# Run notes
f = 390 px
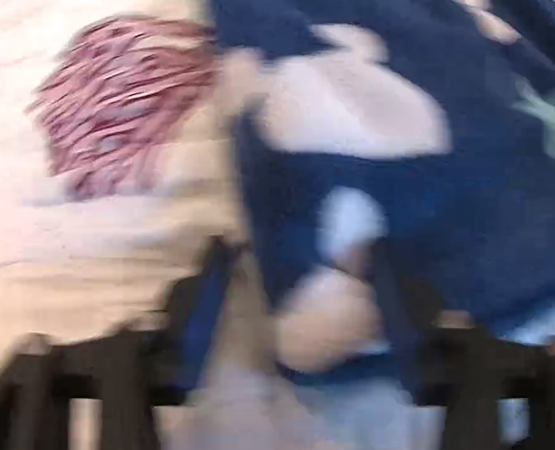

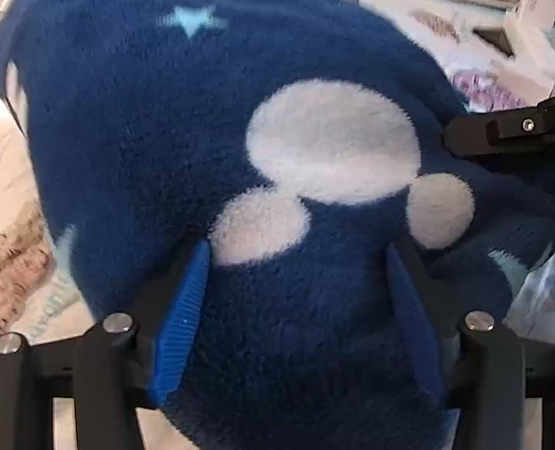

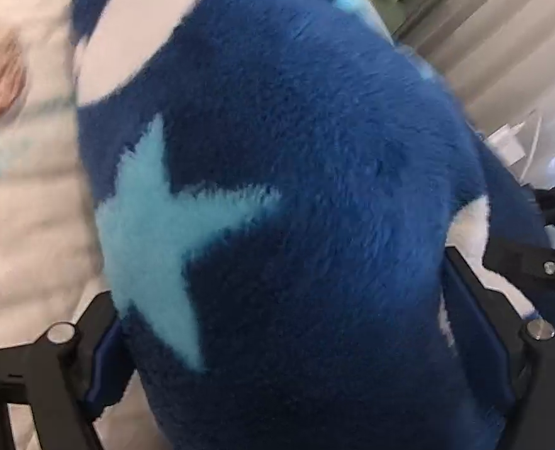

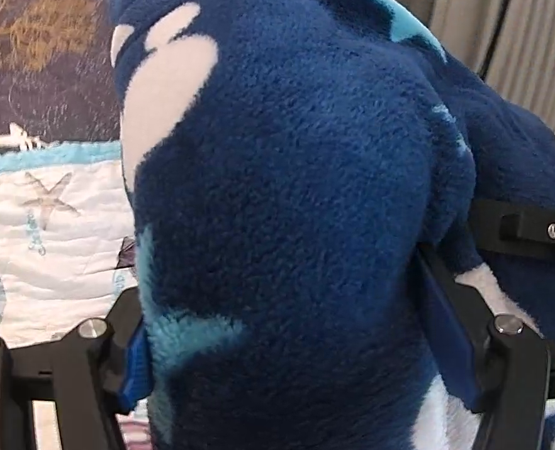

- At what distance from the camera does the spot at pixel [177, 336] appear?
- Looks like 0.089 m.
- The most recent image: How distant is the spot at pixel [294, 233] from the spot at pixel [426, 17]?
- Just about 1.324 m.
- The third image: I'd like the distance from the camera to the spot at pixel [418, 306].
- 0.096 m or so.
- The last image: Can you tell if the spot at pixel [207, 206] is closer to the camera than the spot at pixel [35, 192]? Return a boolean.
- true
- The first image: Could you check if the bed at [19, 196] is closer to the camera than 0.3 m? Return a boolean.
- true
